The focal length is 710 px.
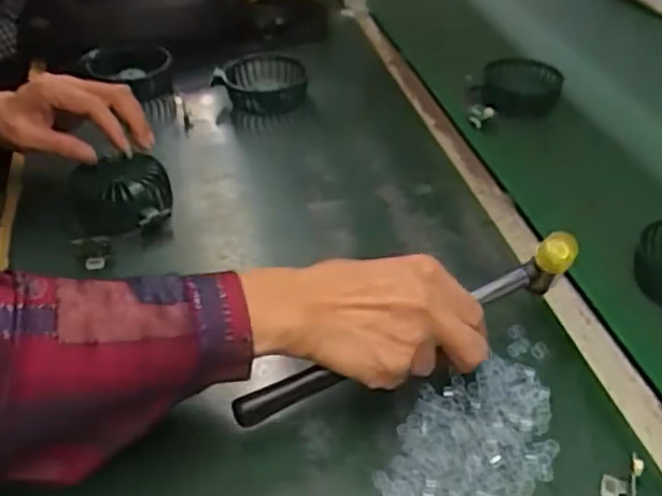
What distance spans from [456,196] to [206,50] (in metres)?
0.45

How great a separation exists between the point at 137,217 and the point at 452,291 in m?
0.30

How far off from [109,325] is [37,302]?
0.123 ft

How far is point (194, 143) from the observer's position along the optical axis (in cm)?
78.2

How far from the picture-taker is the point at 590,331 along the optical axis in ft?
1.73

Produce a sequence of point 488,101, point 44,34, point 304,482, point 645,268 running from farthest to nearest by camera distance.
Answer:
1. point 44,34
2. point 488,101
3. point 645,268
4. point 304,482

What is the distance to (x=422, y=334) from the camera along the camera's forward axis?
0.42 m

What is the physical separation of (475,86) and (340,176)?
0.729 feet

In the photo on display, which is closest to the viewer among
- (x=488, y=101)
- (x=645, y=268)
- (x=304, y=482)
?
(x=304, y=482)

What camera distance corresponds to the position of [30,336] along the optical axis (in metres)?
0.36

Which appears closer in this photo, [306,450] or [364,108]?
[306,450]

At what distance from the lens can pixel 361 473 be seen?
0.42m

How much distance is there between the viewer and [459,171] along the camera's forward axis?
68.7 cm

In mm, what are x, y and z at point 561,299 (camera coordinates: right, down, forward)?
(176, 40, 538)

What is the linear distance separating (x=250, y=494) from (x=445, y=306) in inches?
6.43

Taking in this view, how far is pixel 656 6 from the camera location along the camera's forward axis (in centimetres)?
105.7

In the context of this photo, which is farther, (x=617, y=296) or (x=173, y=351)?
(x=617, y=296)

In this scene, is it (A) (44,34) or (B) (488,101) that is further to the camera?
(A) (44,34)

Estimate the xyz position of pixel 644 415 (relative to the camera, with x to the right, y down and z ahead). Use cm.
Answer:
(20.1, 10.8, 44.8)

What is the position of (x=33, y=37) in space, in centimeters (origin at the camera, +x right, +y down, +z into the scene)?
(-43.0, -30.5, 106.2)

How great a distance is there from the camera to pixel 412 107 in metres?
0.78

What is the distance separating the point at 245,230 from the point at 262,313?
8.26 inches

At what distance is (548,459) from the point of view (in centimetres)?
42.0
